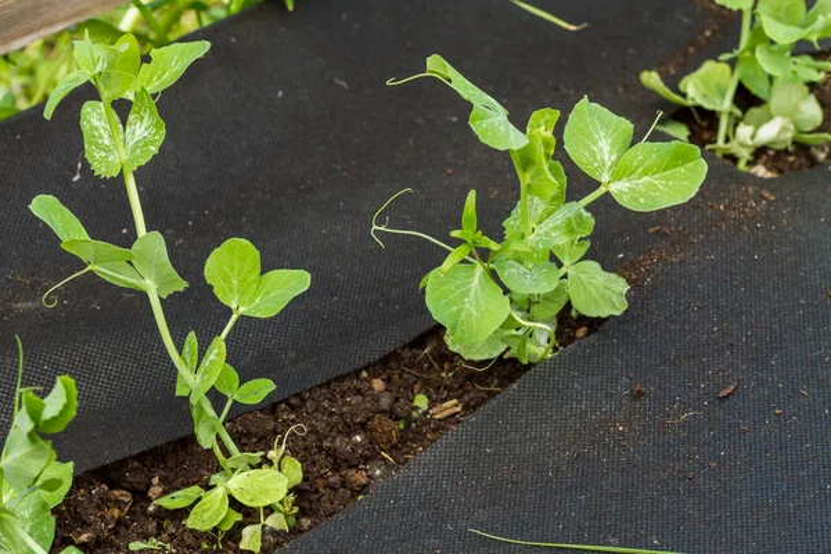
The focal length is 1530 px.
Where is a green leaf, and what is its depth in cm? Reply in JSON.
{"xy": [482, 108], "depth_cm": 67.0}
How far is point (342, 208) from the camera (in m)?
0.895
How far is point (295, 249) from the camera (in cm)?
87.2
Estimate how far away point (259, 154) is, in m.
0.918
